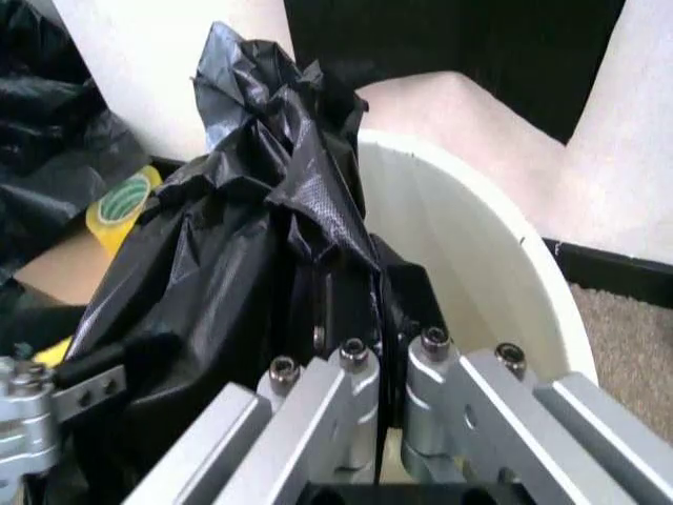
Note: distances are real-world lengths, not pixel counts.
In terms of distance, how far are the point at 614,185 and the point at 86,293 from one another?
713mm

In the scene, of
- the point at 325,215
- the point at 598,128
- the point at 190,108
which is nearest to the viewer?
the point at 325,215

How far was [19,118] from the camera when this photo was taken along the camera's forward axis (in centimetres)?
56.8

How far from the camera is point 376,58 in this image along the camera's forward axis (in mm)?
359

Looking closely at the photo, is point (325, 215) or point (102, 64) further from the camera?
point (102, 64)

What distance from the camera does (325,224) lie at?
130mm

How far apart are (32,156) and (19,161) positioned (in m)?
0.018

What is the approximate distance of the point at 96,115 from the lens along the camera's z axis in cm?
61.1

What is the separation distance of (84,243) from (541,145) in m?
0.682

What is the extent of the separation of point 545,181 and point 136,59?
59.8 cm

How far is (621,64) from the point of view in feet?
0.990

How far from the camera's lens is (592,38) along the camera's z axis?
0.781 ft

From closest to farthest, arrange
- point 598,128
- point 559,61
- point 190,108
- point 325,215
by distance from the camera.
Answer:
point 325,215, point 559,61, point 598,128, point 190,108

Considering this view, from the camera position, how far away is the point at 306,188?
136mm

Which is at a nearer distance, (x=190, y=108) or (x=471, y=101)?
(x=471, y=101)

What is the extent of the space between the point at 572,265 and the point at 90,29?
75.5 cm

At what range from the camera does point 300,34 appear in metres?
0.334

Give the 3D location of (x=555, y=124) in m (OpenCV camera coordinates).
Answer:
(0.187, -0.082, 0.285)

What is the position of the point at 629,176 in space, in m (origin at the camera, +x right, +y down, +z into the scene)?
(0.307, -0.061, 0.349)

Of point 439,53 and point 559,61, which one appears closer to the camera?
point 559,61

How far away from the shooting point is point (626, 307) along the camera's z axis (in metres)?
0.435

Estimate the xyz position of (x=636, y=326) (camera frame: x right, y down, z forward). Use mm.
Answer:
(381, 68, 423)

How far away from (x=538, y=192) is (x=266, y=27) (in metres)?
0.361
